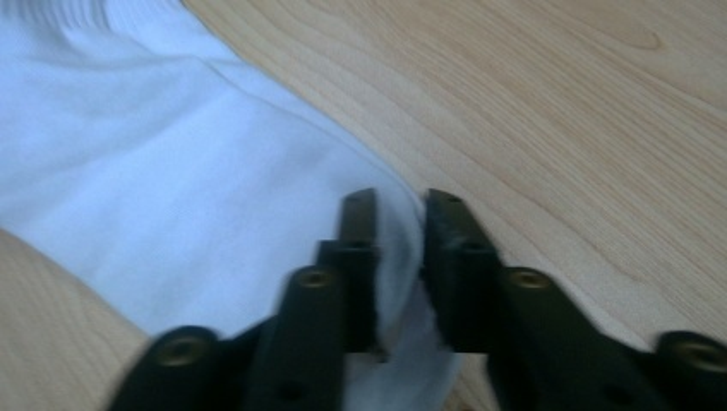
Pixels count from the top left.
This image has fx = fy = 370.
| camera depth of point (628, 309) | 5 in |
| depth to point (678, 321) | 5 in |
| camera-to-point (599, 268) distance | 5 in |
| point (189, 211) camera distance | 4 in |
| point (676, 204) camera distance | 5 in |
| range to point (158, 300) | 4 in |
